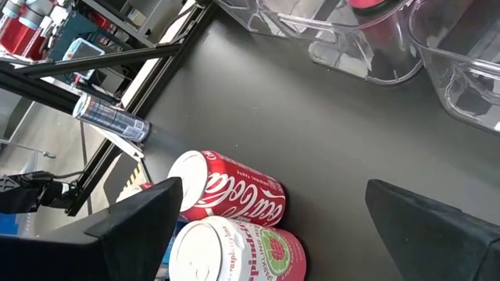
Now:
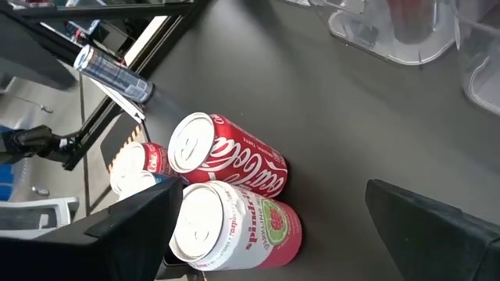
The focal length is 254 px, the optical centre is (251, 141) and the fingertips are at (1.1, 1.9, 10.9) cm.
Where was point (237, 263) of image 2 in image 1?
out of view
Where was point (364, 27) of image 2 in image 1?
[341, 54]
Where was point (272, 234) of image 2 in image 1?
[274, 265]
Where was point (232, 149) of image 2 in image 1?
[226, 183]
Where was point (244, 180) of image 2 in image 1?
[242, 212]
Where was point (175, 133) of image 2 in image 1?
[171, 172]
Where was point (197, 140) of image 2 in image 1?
[191, 178]
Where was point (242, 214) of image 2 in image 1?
[241, 248]
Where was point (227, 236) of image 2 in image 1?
[228, 273]
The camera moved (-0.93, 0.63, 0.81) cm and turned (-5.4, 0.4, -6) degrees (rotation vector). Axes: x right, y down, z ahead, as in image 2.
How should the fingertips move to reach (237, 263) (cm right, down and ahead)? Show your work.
Same point in image 1: out of view, so can't triangulate
Depth by eye ≈ 18.2 cm
Right of the camera = (x - centre x) * depth / focal length = (237 - 251) * 18.2 / 254 = -1.0 cm
Down from the camera = (y - centre y) * depth / focal length = (263 - 141) * 18.2 / 254 = 8.7 cm
Offset = (right, down, depth) - fingertips = (-1.0, 8.7, 18.2) - (1.1, 1.9, 10.9) = (-2.1, 6.8, 7.3) cm
Between the fingers? no
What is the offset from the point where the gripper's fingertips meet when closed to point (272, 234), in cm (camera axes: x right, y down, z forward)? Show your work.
Same point in image 1: (274, 265)
Lens distortion: small
Without the rotation = (274, 265) rotated by (5.4, -0.4, 6) degrees = (260, 238)
Disparity in x = 260 - 272 = -12 px
Pixels from centre = 260 - 251 = 9 px
Depth = (focal length * move right - pixels from centre * move ahead) / disparity = (254 * (-0.93) - 9 * 0.81) / (-12) = (-236.22 - 7.29) / (-12) = -243.51 / (-12) = 20.3 cm
Right of the camera = (x - centre x) * depth / focal length = (272 - 251) * 20.3 / 254 = 1.7 cm
Down from the camera = (y - centre y) * depth / focal length = (234 - 141) * 20.3 / 254 = 7.4 cm
Offset = (right, down, depth) - fingertips = (1.7, 7.4, 20.3) - (1.1, 1.9, 10.9) = (0.6, 5.5, 9.4) cm
Between the fingers? no
